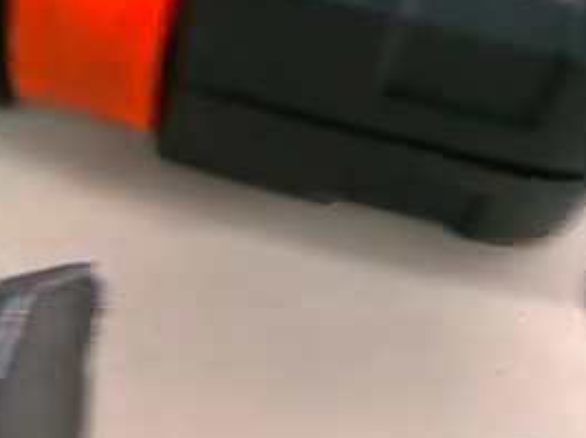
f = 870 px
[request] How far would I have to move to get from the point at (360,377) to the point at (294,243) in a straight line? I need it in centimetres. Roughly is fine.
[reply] 3
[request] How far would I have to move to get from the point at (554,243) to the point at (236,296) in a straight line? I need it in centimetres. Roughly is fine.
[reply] 8
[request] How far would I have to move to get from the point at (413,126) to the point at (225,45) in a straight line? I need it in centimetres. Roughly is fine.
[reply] 4
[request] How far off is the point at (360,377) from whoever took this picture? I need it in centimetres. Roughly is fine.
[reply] 16
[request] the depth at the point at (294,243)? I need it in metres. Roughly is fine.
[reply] 0.18
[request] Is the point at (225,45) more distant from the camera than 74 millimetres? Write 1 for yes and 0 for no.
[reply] 1
